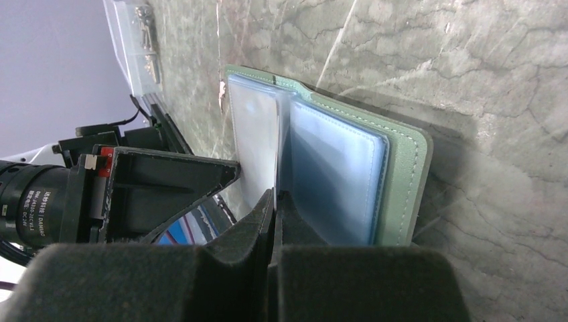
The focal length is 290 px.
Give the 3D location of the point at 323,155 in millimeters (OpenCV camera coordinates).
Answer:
(14, -2, 123)

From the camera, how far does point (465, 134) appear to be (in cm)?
8.4

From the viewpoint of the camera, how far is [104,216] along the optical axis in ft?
0.626

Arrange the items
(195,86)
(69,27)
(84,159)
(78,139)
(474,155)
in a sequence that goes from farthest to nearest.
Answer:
(69,27) > (78,139) > (195,86) > (84,159) > (474,155)

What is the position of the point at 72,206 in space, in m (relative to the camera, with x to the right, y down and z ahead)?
(-0.137, 0.030, 0.182)

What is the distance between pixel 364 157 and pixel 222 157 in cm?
20.7

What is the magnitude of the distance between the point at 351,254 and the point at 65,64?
78.2cm

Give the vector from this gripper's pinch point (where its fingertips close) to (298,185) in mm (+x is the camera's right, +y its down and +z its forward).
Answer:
(10, -6, -2)

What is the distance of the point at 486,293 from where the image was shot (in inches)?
3.51

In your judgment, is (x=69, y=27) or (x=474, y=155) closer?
(x=474, y=155)

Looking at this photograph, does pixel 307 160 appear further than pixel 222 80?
No

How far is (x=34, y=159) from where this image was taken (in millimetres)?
385

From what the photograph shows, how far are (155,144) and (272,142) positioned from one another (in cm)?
37.7

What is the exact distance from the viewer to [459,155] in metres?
0.087

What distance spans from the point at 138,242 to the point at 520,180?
8.26 inches

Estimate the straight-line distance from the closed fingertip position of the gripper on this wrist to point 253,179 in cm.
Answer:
5.2

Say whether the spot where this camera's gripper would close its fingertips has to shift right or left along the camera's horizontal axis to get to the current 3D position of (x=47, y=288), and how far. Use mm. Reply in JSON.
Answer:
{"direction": "left", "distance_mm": 20}

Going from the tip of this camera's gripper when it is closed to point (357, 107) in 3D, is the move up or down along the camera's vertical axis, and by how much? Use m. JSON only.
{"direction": "up", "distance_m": 0.038}

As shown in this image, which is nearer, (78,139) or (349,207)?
(349,207)

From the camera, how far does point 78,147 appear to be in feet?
1.344

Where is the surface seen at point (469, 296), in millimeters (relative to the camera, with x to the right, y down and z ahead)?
(59, 45, 94)

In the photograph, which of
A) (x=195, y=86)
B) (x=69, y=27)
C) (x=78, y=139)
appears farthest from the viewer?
(x=69, y=27)

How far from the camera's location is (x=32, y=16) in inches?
21.52

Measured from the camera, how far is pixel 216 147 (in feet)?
0.972

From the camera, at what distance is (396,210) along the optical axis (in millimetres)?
98

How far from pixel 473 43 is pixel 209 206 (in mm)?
349

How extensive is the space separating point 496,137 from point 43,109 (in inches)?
32.15
